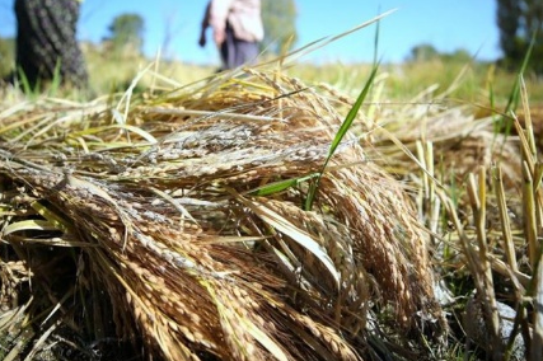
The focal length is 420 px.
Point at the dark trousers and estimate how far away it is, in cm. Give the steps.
Pixel: (237, 51)
Edges: (221, 52), (257, 50)
Span in pixels = sqrt((257 - 221)^2 + (52 - 50)^2) = 36 px
Actual span ≈ 37.0 cm
Depth = focal length * actual span / span in pixels = 420 * 37.0 / 36 = 431.7 cm
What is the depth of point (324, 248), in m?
1.176
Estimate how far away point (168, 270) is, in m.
1.096
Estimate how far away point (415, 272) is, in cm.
114.9
